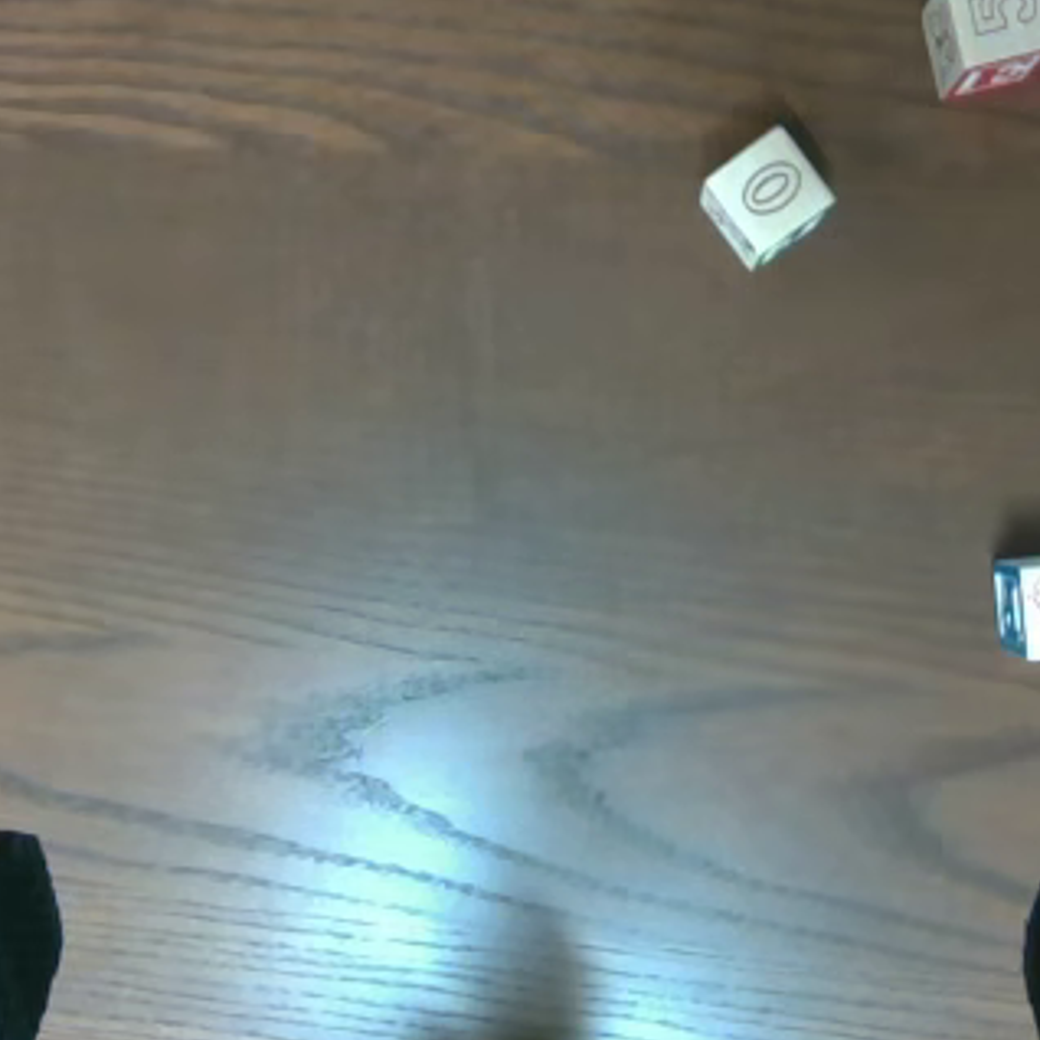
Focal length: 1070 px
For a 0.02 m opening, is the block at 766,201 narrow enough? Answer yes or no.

no

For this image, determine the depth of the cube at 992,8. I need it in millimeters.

326

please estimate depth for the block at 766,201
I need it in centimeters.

33.6

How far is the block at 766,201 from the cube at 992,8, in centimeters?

9.0

